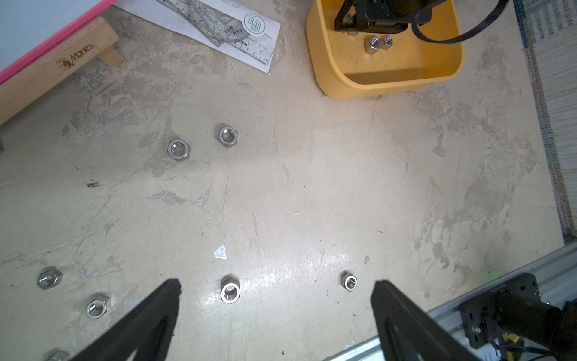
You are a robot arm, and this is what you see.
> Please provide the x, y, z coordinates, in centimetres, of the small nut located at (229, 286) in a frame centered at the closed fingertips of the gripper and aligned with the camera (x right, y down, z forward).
(-6.4, 8.1, 16.1)
